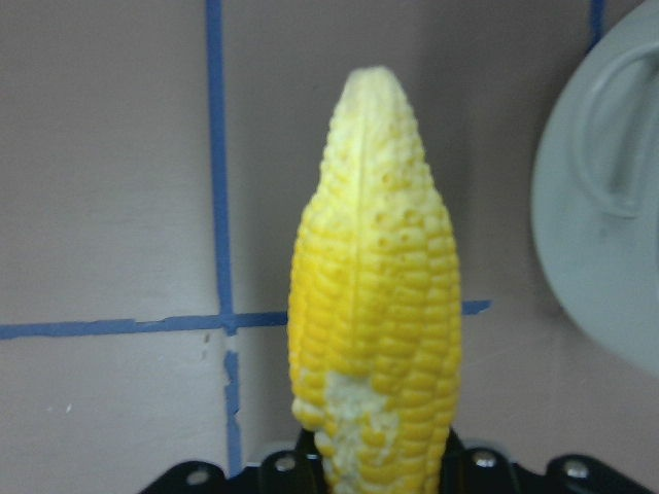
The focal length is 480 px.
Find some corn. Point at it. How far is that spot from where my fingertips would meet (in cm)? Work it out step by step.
Where the fingertips would meet: pixel (369, 419), depth ≈ 16.0 cm
Corn: pixel (374, 303), depth ≈ 10.9 cm
Forward = object depth - fingertip depth = 10.9 - 16.0 = -5.1 cm
Right of the fingertips ≈ -0.3 cm
Down from the fingertips ≈ -4.5 cm
Distance = √(forward² + right² + down²) = √((-5.1)² + (-0.3)² + (-4.5)²) = 6.8 cm
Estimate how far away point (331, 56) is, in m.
0.309
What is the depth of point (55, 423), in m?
0.338
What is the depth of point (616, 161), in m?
0.296
